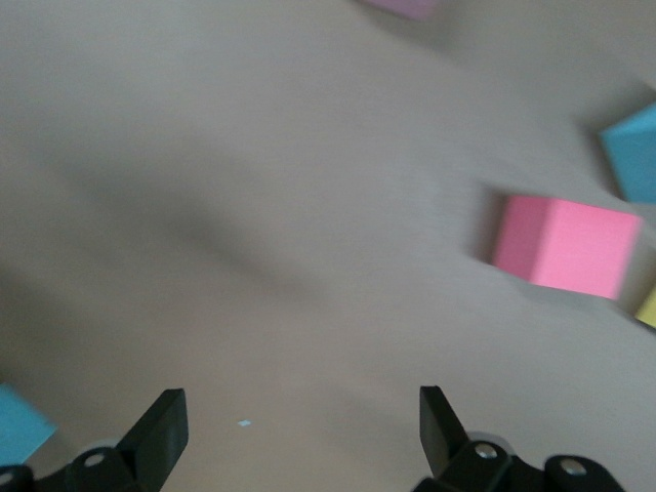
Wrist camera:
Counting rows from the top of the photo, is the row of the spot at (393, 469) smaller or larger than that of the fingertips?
larger
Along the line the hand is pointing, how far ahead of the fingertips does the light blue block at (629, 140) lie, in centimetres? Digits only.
13.5
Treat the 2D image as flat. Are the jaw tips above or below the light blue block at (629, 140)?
below
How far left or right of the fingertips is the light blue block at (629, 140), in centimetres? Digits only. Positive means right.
+23.0
